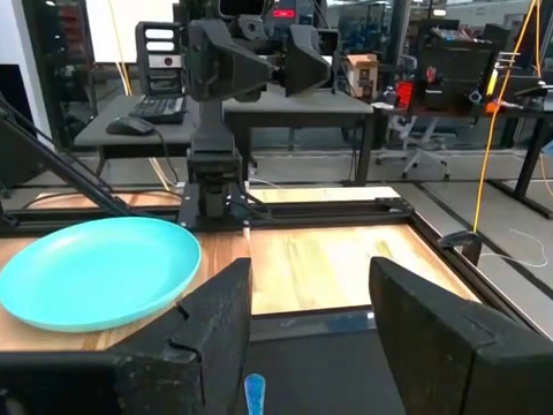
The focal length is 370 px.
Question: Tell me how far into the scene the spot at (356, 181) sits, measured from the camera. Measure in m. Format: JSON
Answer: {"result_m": 2.83}

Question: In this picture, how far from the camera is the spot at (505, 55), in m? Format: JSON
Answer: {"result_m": 2.14}

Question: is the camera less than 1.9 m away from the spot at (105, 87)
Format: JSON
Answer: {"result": false}

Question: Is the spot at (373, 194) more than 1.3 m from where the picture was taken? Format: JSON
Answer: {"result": false}

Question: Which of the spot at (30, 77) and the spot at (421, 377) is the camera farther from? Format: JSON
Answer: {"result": "spot at (30, 77)"}

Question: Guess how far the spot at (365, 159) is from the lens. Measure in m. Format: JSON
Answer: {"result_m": 2.71}

